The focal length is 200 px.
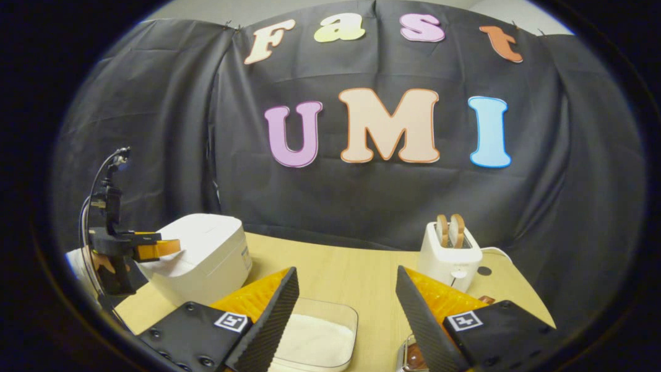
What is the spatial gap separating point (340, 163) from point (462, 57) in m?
0.76

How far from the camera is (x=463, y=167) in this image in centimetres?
60.5

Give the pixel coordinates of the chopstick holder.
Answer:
(411, 358)

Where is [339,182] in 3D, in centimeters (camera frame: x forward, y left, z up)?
(78.8, -3.5, 1.4)

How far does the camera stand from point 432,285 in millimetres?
99

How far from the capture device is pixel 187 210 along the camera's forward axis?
0.81 m

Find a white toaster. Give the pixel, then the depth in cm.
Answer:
(449, 260), 34.2 cm

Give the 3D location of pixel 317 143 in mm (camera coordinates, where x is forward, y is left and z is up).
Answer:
(781, 53, 194)

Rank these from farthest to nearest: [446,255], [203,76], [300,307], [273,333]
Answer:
1. [203,76]
2. [300,307]
3. [446,255]
4. [273,333]

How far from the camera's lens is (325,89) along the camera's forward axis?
0.72m

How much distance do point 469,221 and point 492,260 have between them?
199mm

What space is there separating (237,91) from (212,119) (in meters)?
0.19

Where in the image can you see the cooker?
[205, 260]

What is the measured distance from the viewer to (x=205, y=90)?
66.6 cm

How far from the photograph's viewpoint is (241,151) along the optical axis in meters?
0.82

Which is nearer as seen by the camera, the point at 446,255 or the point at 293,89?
the point at 446,255

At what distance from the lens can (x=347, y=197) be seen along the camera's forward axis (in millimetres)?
788

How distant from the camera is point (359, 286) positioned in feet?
1.59

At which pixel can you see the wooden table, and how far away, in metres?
[350, 272], 0.547 metres

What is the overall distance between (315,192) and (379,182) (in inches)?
10.62

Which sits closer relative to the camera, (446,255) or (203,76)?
(446,255)
